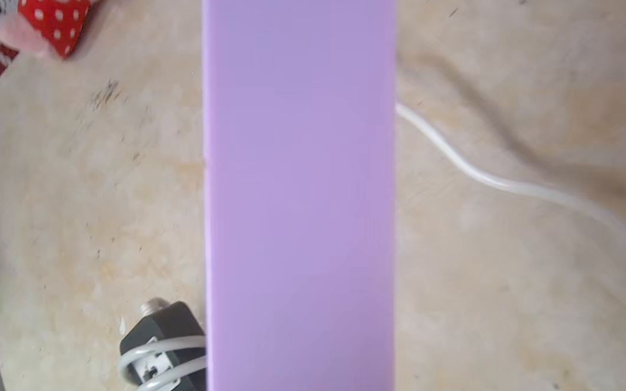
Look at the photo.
Tell me the distance between the point at (242, 181) and the power strip seen at (173, 390). Report lengths in cm. Spell it out. -> twenty-three centimetres
quick check: the point at (242, 181) or the point at (534, 258) closer to cam? -> the point at (242, 181)
How much distance separates the camera from the point at (418, 163)? Report lengths in cm. Spell it out. -> thirty centimetres
Find the distance between the power strip seen at (173, 390) and the camera. Report lengths in cm. Spell it out. -> twenty-four centimetres
If I'm looking through this camera, how far away is the point at (477, 218)? Report lengths in cm. Spell it out. -> twenty-eight centimetres
Depth of the point at (213, 2) from the viewer? Report lengths in cm. Spell it out. -> seven centimetres
what is distance of the point at (485, 303) to the camera
Report lengths in cm. Spell it out. -> twenty-six centimetres
